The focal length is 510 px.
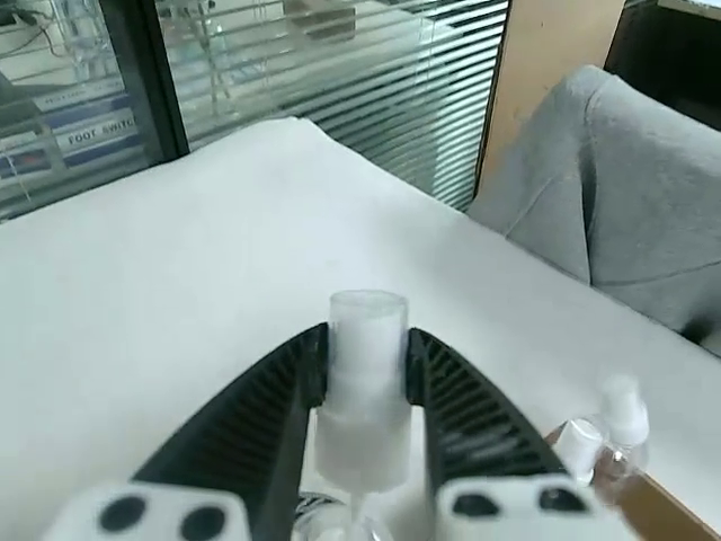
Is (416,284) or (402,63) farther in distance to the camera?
(402,63)

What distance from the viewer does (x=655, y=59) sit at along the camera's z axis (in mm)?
1297

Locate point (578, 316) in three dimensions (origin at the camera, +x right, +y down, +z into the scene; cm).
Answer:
(19.6, 4.3, 48.4)

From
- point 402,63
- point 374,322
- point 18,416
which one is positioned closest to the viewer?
point 374,322

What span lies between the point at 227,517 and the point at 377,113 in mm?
931

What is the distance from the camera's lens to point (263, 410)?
101 millimetres

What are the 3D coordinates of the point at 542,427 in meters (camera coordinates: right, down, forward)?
(0.133, 0.123, 0.398)

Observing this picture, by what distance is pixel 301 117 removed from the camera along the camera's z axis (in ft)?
2.66

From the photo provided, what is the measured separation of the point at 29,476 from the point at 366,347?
1.101ft

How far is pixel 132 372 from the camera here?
40.5cm

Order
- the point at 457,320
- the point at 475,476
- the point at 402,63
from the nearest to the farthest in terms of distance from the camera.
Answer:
the point at 475,476 < the point at 457,320 < the point at 402,63

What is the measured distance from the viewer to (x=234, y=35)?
0.66 metres

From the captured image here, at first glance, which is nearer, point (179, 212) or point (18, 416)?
point (18, 416)

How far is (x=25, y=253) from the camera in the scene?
0.49 metres

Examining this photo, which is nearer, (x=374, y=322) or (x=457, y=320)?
(x=374, y=322)

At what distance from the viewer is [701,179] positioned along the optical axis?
369 millimetres

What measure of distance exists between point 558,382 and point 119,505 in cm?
41.1

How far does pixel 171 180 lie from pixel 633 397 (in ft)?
1.70

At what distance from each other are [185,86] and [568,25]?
31.41 inches

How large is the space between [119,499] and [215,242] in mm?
467

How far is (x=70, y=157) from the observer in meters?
0.60

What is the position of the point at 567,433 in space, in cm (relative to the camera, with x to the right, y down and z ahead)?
(9.2, 7.7, 24.2)

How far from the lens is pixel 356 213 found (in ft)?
1.87
